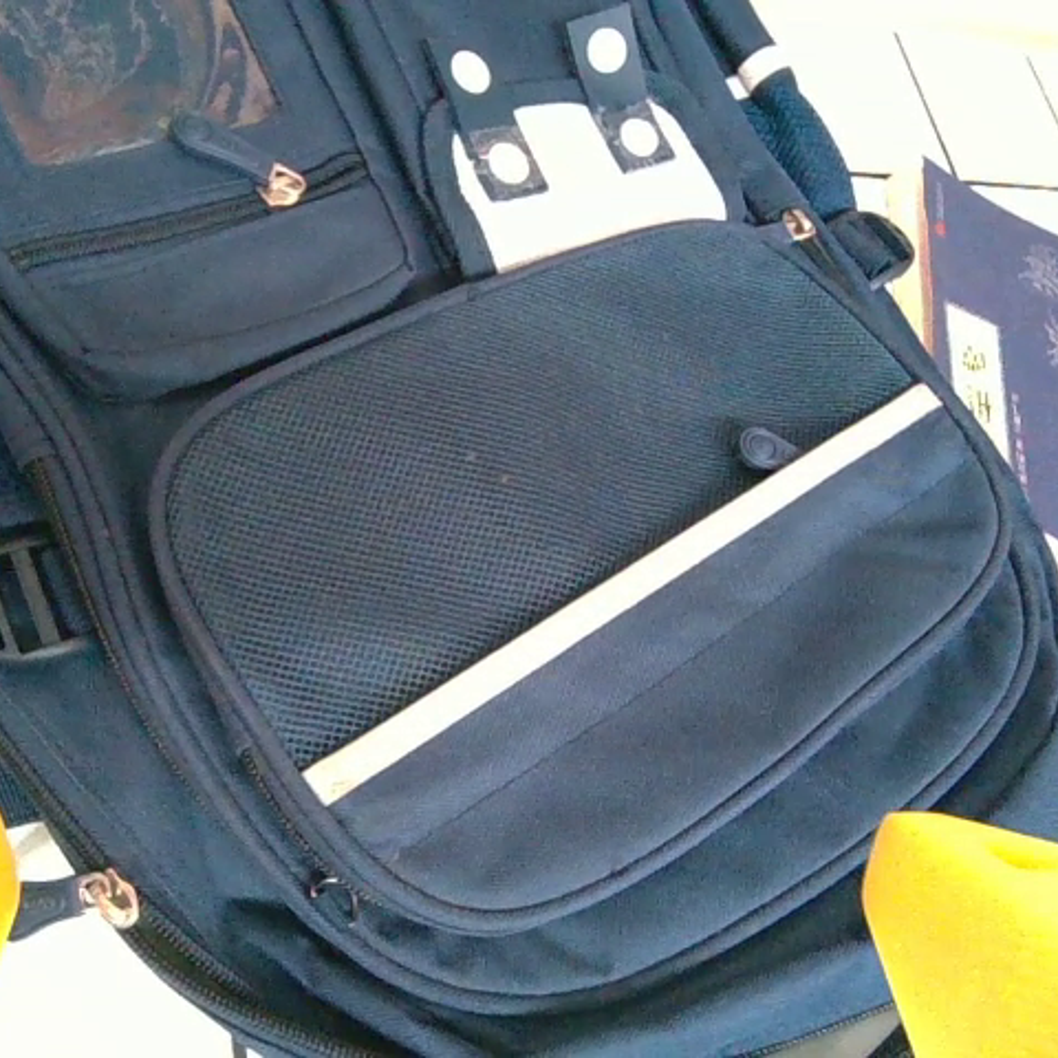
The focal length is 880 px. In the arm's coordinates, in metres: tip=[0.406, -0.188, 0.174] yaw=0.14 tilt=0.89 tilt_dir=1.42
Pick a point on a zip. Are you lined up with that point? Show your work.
Zip: at (338, 175)
Where the gripper would land if lowered vertically: (272, 865)
Offset right in the picture ~ 0.006 m
Offset up in the picture ~ 0.191 m
Picture right, in the arm's axes = (cos(yaw), sin(yaw)) = (cos(0.14), sin(0.14)) = (0.990, 0.140)
Picture up, in the arm's axes = (-sin(yaw), cos(yaw)) = (-0.140, 0.990)
Move = offset right * picture right + offset up * picture up = 0.006 * (0.990, 0.140) + 0.191 * (-0.140, 0.990) = (-0.021, 0.190) m
Goal = tip + move = (0.406, -0.188) + (-0.021, 0.190) = (0.385, 0.002) m
Distance to move = sqrt((-0.021)**2 + 0.190**2) = 0.191 m
Lined up (within 0.02 m)? 0.191 >= 0.02, so no
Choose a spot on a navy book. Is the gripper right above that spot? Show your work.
Navy book: at (1003, 298)
Where the gripper would land if lowered vertically: (272, 865)
Offset right in the picture ~ 0.329 m
Offset up in the picture ~ 0.248 m
Picture right, in the arm's axes = (cos(yaw), sin(yaw)) = (cos(0.14), sin(0.14)) = (0.990, 0.140)
Picture up, in the arm's axes = (-sin(yaw), cos(yaw)) = (-0.140, 0.990)
Move = offset right * picture right + offset up * picture up = 0.329 * (0.990, 0.140) + 0.248 * (-0.140, 0.990) = (0.291, 0.292) m
Goal = tip + move = (0.406, -0.188) + (0.291, 0.292) = (0.697, 0.104) m
Distance to move = sqrt(0.291**2 + 0.292**2) = 0.412 m
Lined up (within 0.02 m)? 0.412 >= 0.02, so no
